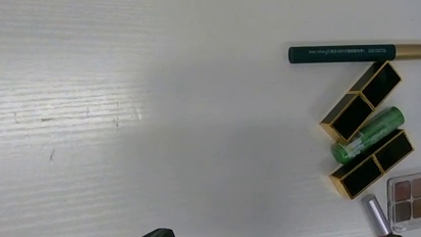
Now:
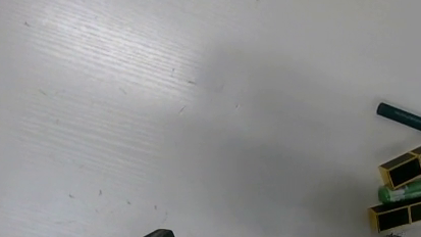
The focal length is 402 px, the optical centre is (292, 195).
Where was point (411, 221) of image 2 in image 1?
[383, 170]
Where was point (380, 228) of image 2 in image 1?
[351, 193]
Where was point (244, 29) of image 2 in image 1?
[80, 27]
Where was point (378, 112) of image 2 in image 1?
[292, 61]
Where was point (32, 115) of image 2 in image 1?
out of view
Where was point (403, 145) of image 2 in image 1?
[337, 87]
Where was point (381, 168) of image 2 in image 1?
[323, 124]
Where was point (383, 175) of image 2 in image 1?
[329, 131]
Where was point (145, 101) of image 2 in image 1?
[1, 167]
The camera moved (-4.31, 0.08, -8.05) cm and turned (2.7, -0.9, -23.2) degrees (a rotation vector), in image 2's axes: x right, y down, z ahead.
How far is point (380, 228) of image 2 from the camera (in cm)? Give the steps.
Match in image 1: (351, 193)
Lens distortion: small
Without the rotation = (351, 193) rotated by (-2.7, 0.9, 23.2) degrees = (350, 236)
Disparity in x = 350 - 380 = -30 px
Pixels from centre = 350 - 292 = 58 px
Depth = (focal length × move right - pixels from centre × move ahead) / disparity = (402 × (-4.31) - 58 × (-8.05)) / (-30) = (-1732.62 - (-466.9)) / (-30) = -1265.72 / (-30) = 42.2 cm
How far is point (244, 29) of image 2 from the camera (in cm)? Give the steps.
Match in image 1: (80, 27)
Lens distortion: small
Without the rotation = (80, 27) rotated by (-2.7, 0.9, 23.2) degrees = (169, -17)
Disparity in x = 169 - 244 = -75 px
Pixels from centre = 169 - 292 = -123 px
Depth = (focal length × move right - pixels from centre × move ahead) / disparity = (402 × (-4.31) - (-123) × (-8.05)) / (-75) = (-1732.62 - 990.15) / (-75) = -2722.77 / (-75) = 36.3 cm
